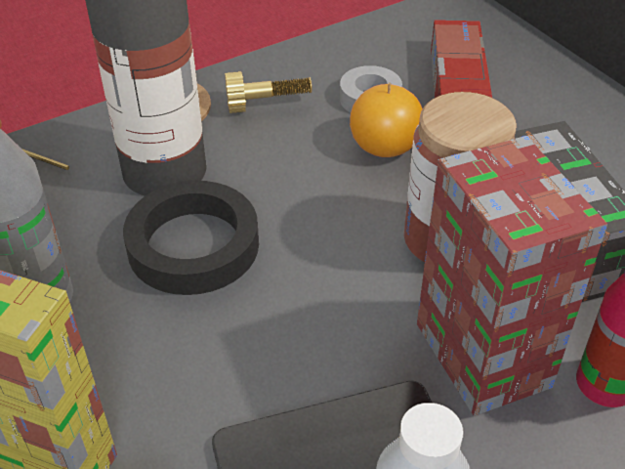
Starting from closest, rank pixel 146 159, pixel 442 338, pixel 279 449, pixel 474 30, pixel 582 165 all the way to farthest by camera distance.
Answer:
1. pixel 279 449
2. pixel 442 338
3. pixel 582 165
4. pixel 146 159
5. pixel 474 30

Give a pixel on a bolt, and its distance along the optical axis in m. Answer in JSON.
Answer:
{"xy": [260, 90], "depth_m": 0.824}

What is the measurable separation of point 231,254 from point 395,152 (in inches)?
7.47

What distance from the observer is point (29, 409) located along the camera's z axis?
48.4 centimetres

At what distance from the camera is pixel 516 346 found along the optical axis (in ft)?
1.797

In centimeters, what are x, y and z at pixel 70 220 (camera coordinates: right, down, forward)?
(-20.7, -1.2, 73.1)

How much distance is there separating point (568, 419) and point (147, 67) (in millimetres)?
402

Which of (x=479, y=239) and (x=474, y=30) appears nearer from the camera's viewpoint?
(x=479, y=239)

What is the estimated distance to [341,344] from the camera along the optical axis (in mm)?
636

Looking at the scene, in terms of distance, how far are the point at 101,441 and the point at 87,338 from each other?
118 mm

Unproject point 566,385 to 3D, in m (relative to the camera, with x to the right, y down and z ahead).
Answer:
(0.181, 0.107, 0.609)

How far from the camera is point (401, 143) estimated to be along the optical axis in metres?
0.755

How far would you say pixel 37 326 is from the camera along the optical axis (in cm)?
43.6

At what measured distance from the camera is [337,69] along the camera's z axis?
88.9 centimetres

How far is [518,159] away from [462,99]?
0.397ft

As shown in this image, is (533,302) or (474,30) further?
(474,30)

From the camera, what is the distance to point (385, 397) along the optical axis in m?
0.593

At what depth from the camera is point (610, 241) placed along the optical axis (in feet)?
2.032
